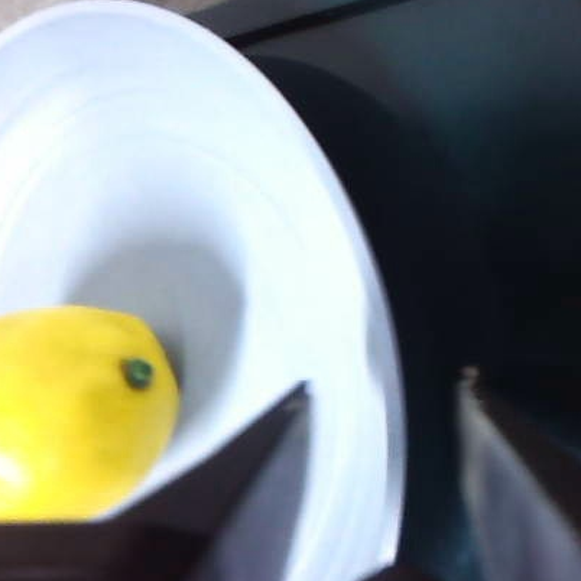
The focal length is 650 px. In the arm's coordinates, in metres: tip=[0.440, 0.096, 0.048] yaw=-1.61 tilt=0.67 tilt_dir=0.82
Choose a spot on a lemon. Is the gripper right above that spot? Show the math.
Lemon: pixel (36, 411)
Where the gripper would land: (398, 425)
Gap right in the picture ≈ -0.068 m
Gap up in the picture ≈ 0.000 m
Picture right, in the arm's axes = (cos(yaw), sin(yaw)) = (cos(-1.61), sin(-1.61)) = (-0.039, -0.999)
Picture up, in the arm's axes = (-sin(yaw), cos(yaw)) = (0.999, -0.039)
Move = gap right × picture right + gap up × picture up = -0.068 × (-0.039, -0.999) + 0.000 × (0.999, -0.039) = (0.003, 0.068) m
Goal = tip + move = (0.440, 0.096) + (0.003, 0.068) = (0.443, 0.164) m
Distance to move = √(0.003² + 0.068²) = 0.068 m
Lined up (within 0.02 m)? 0.068 ≥ 0.02, so no
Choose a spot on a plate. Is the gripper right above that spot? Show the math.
Plate: pixel (130, 187)
Where the gripper would land: (398, 425)
Gap right in the picture ≈ -0.088 m
Gap up in the picture ≈ 0.054 m
Picture right, in the arm's axes = (cos(yaw), sin(yaw)) = (cos(-1.61), sin(-1.61)) = (-0.039, -0.999)
Picture up, in the arm's axes = (-sin(yaw), cos(yaw)) = (0.999, -0.039)
Move = gap right × picture right + gap up × picture up = -0.088 × (-0.039, -0.999) + 0.054 × (0.999, -0.039) = (0.057, 0.086) m
Goal = tip + move = (0.440, 0.096) + (0.057, 0.086) = (0.497, 0.182) m
Distance to move = √(0.057² + 0.086²) = 0.103 m
Lined up (within 0.02 m)? 0.103 ≥ 0.02, so no
